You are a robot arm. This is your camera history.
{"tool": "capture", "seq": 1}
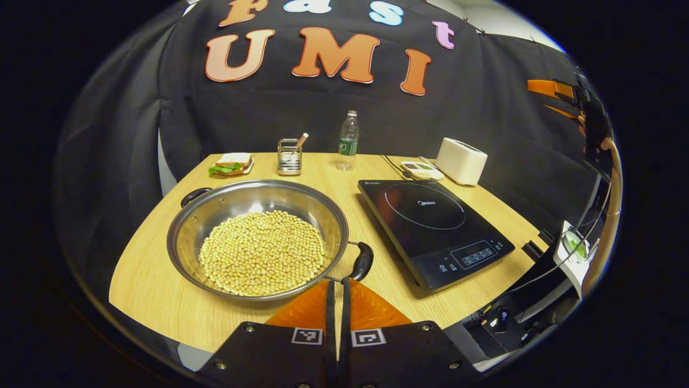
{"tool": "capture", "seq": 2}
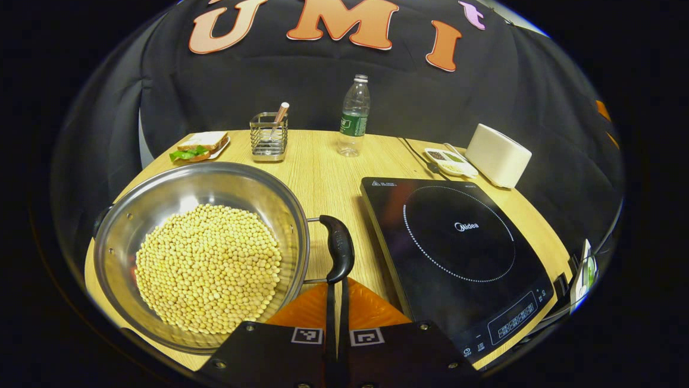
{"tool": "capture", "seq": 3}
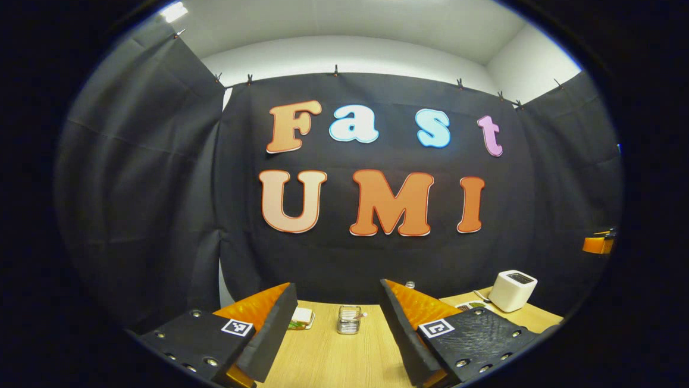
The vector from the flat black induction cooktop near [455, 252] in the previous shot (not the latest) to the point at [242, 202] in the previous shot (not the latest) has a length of 28.6cm.
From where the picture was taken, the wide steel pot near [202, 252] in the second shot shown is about 17.0cm away.
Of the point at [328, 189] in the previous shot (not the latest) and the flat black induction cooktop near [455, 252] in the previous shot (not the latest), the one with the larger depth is the point at [328, 189] in the previous shot (not the latest).
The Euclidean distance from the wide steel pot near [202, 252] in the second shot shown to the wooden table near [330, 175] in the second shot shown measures 27.9cm.
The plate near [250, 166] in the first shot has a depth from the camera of 56.5cm.
